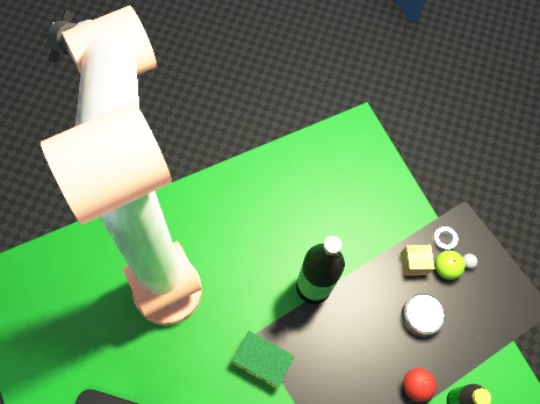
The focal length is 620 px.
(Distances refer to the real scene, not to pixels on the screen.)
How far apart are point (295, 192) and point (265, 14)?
1.336 m

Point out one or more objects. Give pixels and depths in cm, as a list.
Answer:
- bottle [468, 399]: 116.2 cm
- sponge [263, 359]: 123.8 cm

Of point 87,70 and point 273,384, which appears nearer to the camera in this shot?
point 87,70

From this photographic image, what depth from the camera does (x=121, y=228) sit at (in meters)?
0.832

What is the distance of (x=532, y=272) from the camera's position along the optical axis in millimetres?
2167

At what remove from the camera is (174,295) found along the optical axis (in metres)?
1.176

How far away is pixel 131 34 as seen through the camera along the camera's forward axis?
0.973 m

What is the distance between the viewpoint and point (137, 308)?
4.162 ft

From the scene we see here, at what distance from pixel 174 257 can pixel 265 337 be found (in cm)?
32.3

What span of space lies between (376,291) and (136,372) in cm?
52.6

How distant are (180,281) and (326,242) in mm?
300

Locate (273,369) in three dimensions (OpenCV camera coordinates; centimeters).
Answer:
(0.6, 33.1, 123.1)

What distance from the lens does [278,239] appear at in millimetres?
1369

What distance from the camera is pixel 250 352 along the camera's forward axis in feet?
4.073

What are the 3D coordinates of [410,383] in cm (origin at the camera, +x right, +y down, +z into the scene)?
(27.3, 35.4, 121.9)

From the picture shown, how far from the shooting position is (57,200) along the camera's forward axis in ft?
7.173
